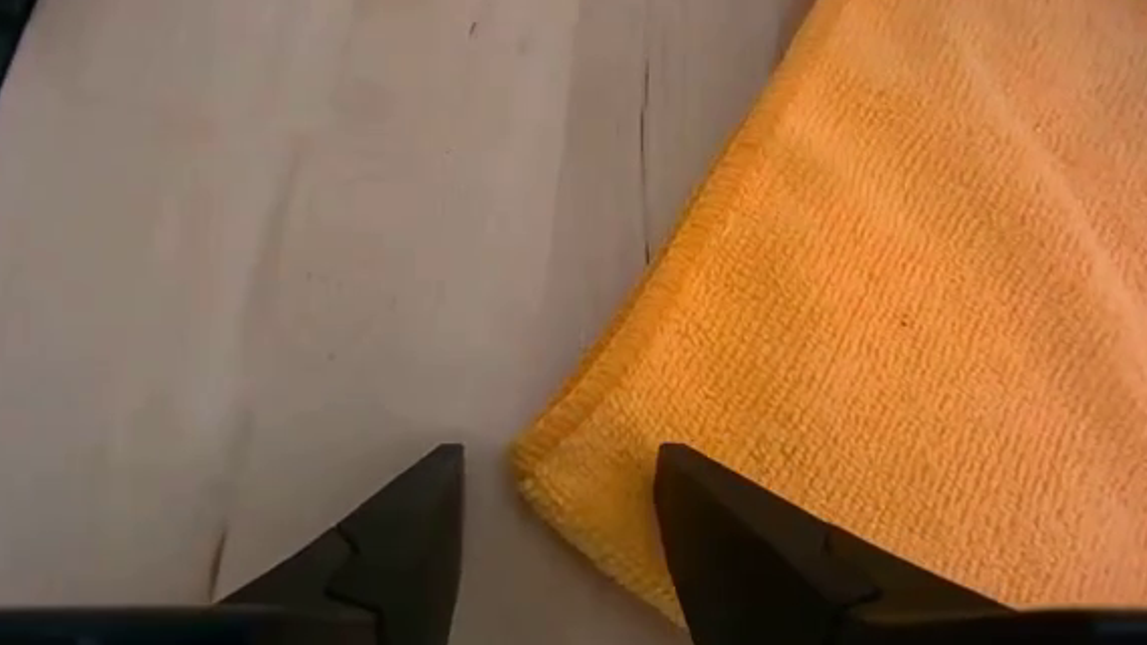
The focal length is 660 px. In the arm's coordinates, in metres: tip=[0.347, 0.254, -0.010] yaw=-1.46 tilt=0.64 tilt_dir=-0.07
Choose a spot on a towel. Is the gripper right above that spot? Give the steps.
Towel: at (883, 333)
Going straight down, the gripper lands at: (571, 468)
Gap right in the image ≈ 0.064 m
Gap up in the image ≈ 0.028 m
Image right, in the arm's axes = (cos(yaw), sin(yaw)) = (cos(-1.46), sin(-1.46)) = (0.111, -0.994)
Image up, in the arm's axes = (-sin(yaw), cos(yaw)) = (0.994, 0.111)
Move = gap right * image right + gap up * image up = 0.064 * (0.111, -0.994) + 0.028 * (0.994, 0.111) = (0.035, -0.061) m
Target = tip + move = (0.347, 0.254) + (0.035, -0.061) = (0.382, 0.193) m
Length of the move = sqrt(0.035^2 + (-0.061)^2) = 0.070 m
Lined up (within 0.02 m)? 0.070 >= 0.02, so no
